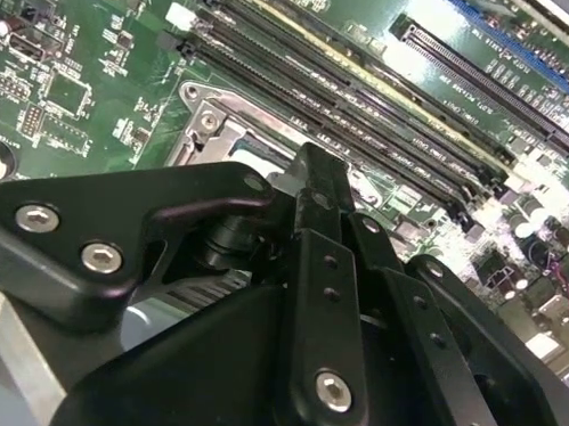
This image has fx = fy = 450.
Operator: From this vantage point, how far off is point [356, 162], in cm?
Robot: 20.3
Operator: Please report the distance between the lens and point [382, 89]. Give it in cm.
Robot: 18.3
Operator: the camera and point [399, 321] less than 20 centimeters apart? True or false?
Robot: true
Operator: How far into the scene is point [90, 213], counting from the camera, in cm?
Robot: 8.0
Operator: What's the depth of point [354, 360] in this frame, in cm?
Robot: 7.4
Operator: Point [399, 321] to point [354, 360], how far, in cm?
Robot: 2.1
